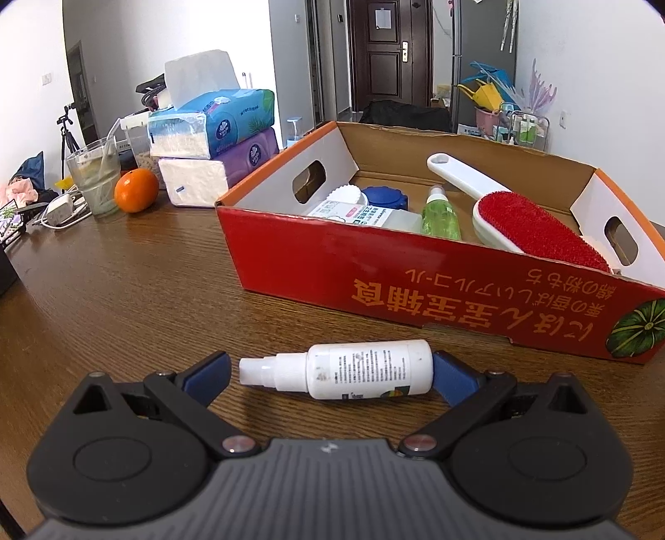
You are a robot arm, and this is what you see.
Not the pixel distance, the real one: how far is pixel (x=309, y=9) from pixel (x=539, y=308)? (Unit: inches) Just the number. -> 147.0
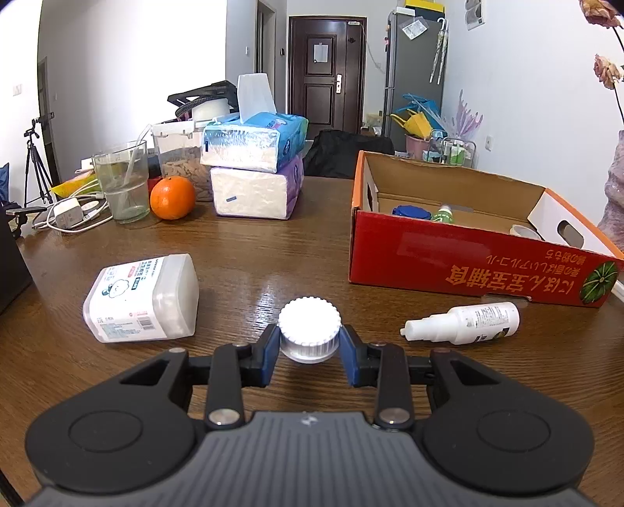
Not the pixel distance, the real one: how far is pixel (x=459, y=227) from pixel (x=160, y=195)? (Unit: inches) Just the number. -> 13.5
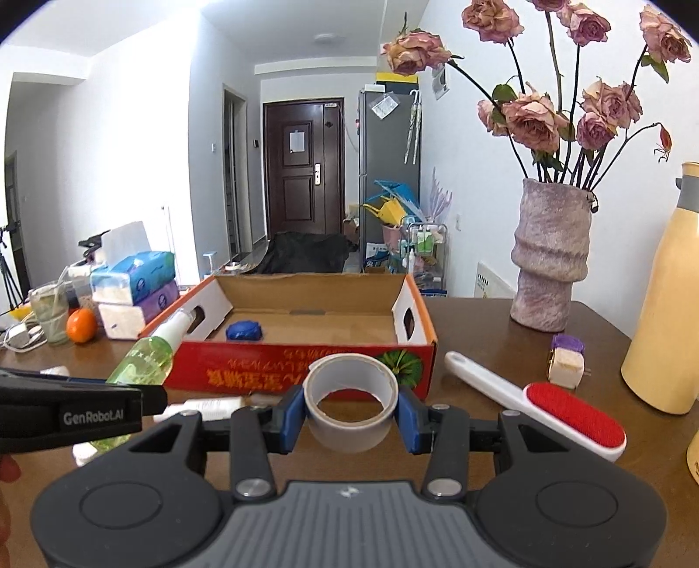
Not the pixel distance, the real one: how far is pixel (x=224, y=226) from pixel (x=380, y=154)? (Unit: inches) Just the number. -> 71.7
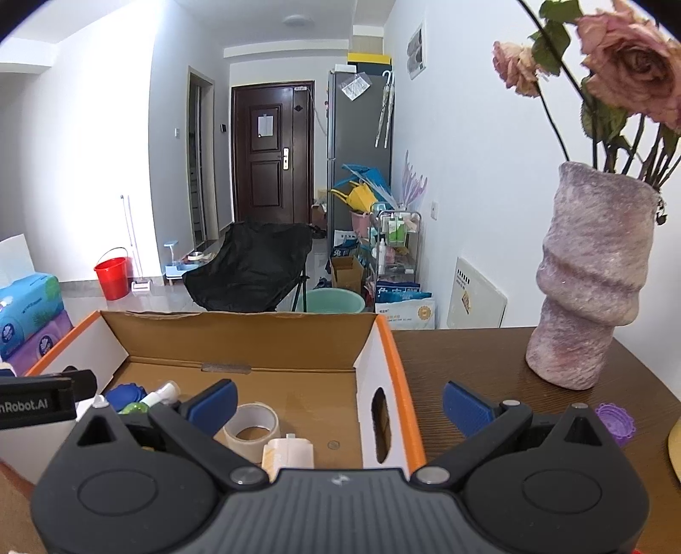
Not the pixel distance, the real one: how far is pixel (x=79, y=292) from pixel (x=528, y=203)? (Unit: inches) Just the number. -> 138.7
